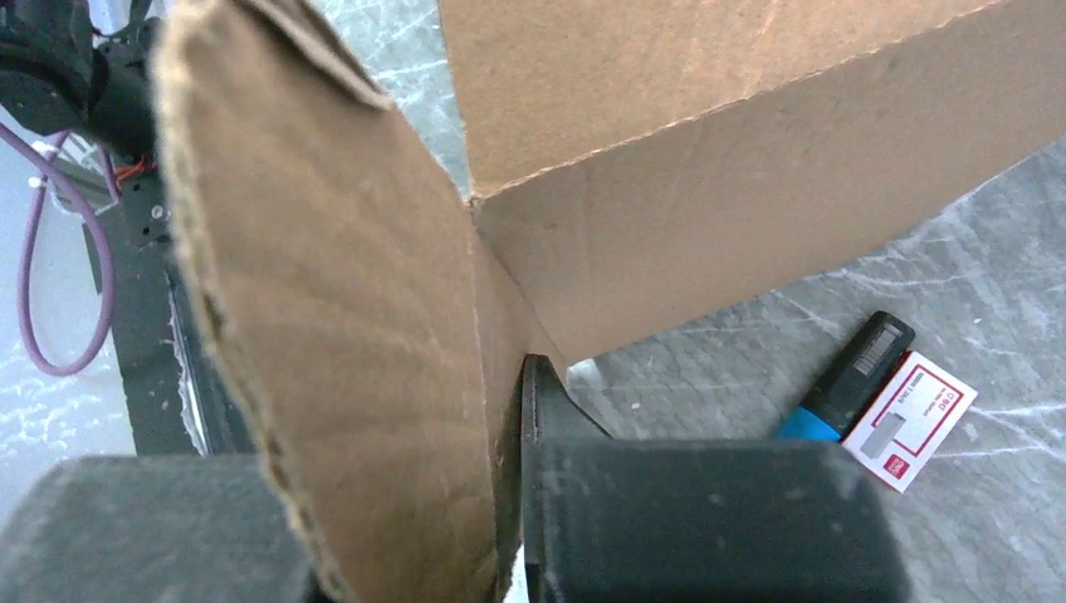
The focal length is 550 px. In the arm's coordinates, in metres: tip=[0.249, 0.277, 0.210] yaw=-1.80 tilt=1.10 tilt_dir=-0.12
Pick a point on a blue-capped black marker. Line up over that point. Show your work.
Blue-capped black marker: pixel (837, 398)
Spot straight below the gripper: (599, 399)
Gap right in the image ~ 0.134 m
Gap up in the image ~ -0.002 m
Image right, in the arm's axes = (cos(yaw), sin(yaw)) = (cos(-1.80), sin(-1.80)) = (-0.227, -0.974)
Image up, in the arm's axes = (-sin(yaw), cos(yaw)) = (0.974, -0.227)
Move = gap right * image right + gap up * image up = 0.134 * (-0.227, -0.974) + (-0.002) * (0.974, -0.227) = (-0.032, -0.130) m
Target = tip + move = (0.249, 0.277) + (-0.032, -0.130) = (0.217, 0.147) m
Length of the move = sqrt((-0.032)**2 + (-0.130)**2) = 0.134 m
Lined up before the move (within 0.02 m)? 0.134 >= 0.02, so no
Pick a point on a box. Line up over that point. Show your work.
Box: pixel (923, 401)
Spot straight below the gripper: (599, 399)
Gap right in the image ~ 0.177 m
Gap up in the image ~ -0.003 m
Image right, in the arm's axes = (cos(yaw), sin(yaw)) = (cos(-1.80), sin(-1.80)) = (-0.227, -0.974)
Image up, in the arm's axes = (-sin(yaw), cos(yaw)) = (0.974, -0.227)
Move = gap right * image right + gap up * image up = 0.177 * (-0.227, -0.974) + (-0.003) * (0.974, -0.227) = (-0.043, -0.172) m
Target = tip + move = (0.249, 0.277) + (-0.043, -0.172) = (0.206, 0.105) m
Length of the move = sqrt((-0.043)**2 + (-0.172)**2) = 0.177 m
Lined up before the move (within 0.02 m)? 0.177 >= 0.02, so no
